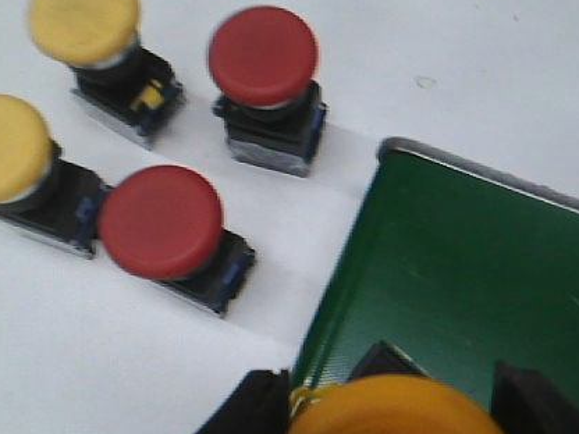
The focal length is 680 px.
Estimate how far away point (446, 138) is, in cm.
31.0
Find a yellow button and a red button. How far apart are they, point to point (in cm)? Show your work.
Yellow button: pixel (85, 7), depth ≈ 23.4 cm
Red button: pixel (262, 53), depth ≈ 23.4 cm
Offset in the image plane ≈ 6.2 cm
Depth offset = 23.4 - 23.4 = 0.0 cm
Distance = √(offset in the image plane² + depth offset²) = √(6.2² + 0.0²) = 6.2 cm
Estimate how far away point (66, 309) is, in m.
0.279
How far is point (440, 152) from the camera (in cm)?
23.3
